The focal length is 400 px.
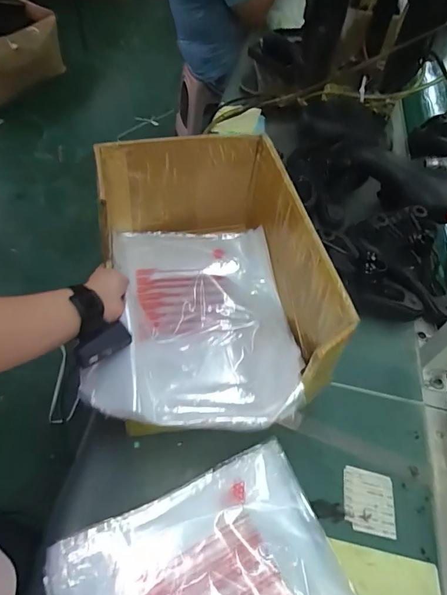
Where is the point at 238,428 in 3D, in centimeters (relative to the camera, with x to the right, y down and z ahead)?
(1.8, 16.0, 50.0)

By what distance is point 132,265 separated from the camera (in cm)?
73.9

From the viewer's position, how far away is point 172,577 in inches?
19.20

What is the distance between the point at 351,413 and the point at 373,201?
1.763 feet

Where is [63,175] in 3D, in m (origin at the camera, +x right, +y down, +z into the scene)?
(-0.758, -0.582, 1.842)

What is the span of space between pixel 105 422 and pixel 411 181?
0.788m

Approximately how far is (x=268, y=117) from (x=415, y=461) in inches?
34.86

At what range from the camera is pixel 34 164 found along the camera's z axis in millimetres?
1886

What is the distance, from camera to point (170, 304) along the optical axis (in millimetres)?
670

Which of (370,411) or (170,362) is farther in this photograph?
(370,411)

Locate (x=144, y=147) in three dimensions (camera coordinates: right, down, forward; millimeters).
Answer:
(-132, -249, 650)

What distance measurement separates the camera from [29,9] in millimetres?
1906

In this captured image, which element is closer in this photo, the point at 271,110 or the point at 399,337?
the point at 399,337

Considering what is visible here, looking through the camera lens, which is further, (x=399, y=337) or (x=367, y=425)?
(x=399, y=337)

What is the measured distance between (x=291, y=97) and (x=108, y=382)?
3.003 ft

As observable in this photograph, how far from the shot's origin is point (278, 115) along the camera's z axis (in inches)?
42.40

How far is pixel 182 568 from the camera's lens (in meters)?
0.494

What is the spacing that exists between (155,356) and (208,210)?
0.349 m

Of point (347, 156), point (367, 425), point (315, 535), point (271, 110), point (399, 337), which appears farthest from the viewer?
point (271, 110)

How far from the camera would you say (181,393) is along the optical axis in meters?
0.536

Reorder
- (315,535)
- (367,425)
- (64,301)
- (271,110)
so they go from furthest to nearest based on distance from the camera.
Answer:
(271,110) → (367,425) → (315,535) → (64,301)

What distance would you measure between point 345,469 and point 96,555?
35.2 cm

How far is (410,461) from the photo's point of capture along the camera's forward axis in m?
0.607
